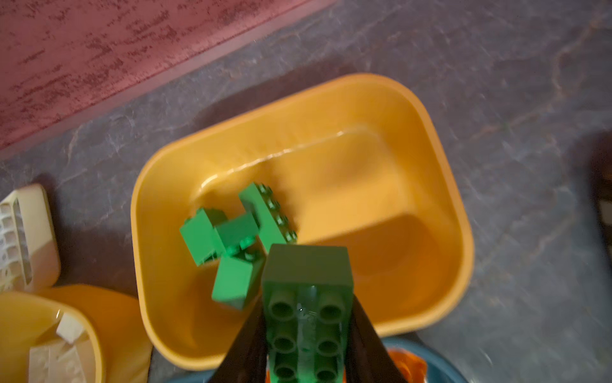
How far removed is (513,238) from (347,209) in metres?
0.140

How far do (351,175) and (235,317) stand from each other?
0.171 meters

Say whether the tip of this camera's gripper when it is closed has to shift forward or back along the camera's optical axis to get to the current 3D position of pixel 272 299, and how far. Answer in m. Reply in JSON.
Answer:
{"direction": "back", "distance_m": 0.027}

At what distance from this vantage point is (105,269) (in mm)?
257

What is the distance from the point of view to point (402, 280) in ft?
0.585

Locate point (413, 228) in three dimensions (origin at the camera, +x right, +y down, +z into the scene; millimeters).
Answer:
(100, 33, 191)

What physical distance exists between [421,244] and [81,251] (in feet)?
1.278

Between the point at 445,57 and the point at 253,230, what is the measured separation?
0.786 ft

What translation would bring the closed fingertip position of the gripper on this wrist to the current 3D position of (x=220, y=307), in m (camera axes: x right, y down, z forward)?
(-0.083, 0.061, 0.119)

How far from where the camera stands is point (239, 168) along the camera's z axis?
232 mm

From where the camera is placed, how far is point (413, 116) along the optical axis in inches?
5.96

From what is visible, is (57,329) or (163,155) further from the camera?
(57,329)

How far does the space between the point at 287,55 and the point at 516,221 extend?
0.270m

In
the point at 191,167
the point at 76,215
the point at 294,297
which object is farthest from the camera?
the point at 76,215

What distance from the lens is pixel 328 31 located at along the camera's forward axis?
0.785 feet

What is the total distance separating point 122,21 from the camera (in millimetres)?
229

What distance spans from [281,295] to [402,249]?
159mm

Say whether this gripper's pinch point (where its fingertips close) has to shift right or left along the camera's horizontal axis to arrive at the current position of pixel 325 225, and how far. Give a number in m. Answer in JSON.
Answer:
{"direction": "right", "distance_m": 0.022}

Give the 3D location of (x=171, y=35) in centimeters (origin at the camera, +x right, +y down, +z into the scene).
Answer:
(-15.9, -17.1, 25.9)

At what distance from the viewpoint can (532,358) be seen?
16.9 cm

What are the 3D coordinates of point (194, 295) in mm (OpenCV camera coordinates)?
(-104, 97, 207)

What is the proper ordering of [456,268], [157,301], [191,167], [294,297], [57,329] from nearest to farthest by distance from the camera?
[294,297], [456,268], [157,301], [191,167], [57,329]

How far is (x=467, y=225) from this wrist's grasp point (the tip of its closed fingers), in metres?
0.111

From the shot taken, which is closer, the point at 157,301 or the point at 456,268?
the point at 456,268

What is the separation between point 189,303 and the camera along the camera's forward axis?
0.651 ft

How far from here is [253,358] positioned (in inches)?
2.40

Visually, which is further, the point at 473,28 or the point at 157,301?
the point at 473,28
